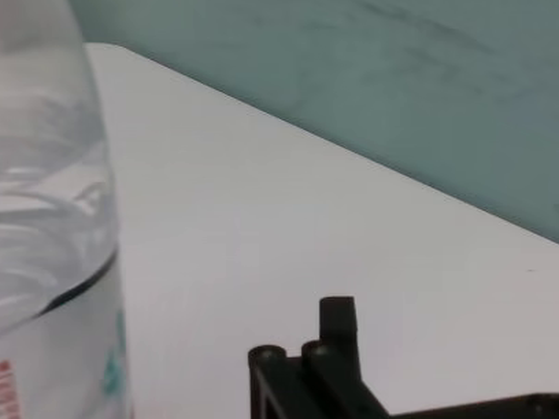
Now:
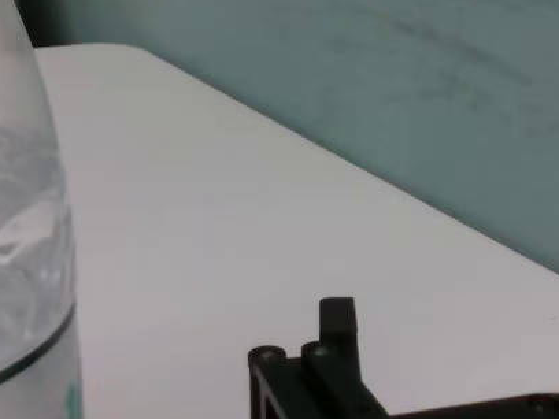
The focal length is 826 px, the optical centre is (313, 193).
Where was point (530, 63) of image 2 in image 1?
[495, 36]
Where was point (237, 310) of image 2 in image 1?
[234, 280]
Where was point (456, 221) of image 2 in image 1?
[434, 190]
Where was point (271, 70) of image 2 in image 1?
[250, 59]
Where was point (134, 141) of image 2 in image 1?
[122, 133]
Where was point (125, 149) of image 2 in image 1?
[113, 141]
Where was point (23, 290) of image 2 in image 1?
[80, 225]
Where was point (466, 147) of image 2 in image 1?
[439, 119]
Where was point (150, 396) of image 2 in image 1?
[160, 359]
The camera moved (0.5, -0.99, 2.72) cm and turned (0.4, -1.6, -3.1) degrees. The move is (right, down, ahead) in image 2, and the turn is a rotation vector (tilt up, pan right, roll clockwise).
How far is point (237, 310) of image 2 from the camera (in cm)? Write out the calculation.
In image 1: (234, 280)
Lens distortion: small
With the camera's turn undone = (234, 280) rotated by (-0.4, 1.6, 3.1) degrees = (252, 282)
Shift in y = 282 - 310 = -28 px
Pixels from centre = 282 - 193 = 89 px
Depth = (focal length * move down - pixels from centre * move ahead) / shift = (826 * (-0.99) - 89 * 2.72) / (-28) = (-817.74 - 242.08) / (-28) = -1059.82 / (-28) = 37.9 cm
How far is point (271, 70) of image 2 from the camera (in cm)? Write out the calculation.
In image 1: (250, 59)
Lens distortion: small
With the camera's turn undone = (250, 59) rotated by (-0.4, 1.6, 3.1) degrees = (280, 63)
Shift in x = 280 - 271 = 9 px, too small to triangulate
Estimated depth ~ 64.1 cm
